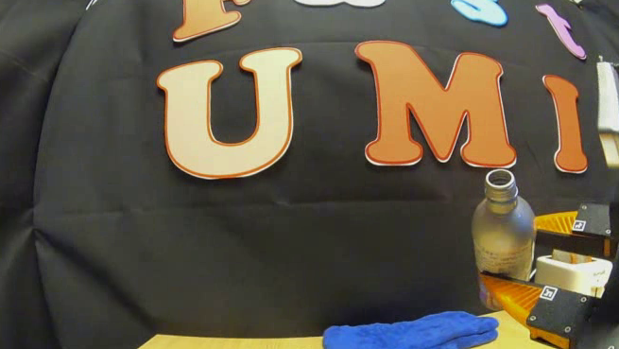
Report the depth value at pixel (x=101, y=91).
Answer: approximately 22.7 in
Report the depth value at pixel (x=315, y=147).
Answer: approximately 23.9 in
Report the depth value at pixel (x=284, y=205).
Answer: approximately 23.3 in
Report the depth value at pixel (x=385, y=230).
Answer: approximately 23.2 in
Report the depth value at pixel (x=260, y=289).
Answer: approximately 22.7 in
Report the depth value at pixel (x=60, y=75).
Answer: approximately 21.5 in
